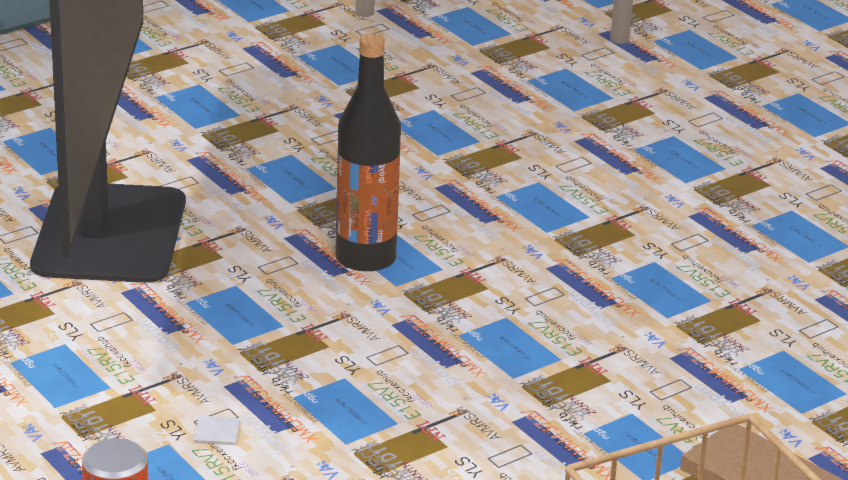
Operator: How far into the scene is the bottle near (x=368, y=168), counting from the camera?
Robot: 2.92 m
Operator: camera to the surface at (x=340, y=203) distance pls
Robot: 2.96 m
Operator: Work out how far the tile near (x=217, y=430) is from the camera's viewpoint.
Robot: 2.69 m
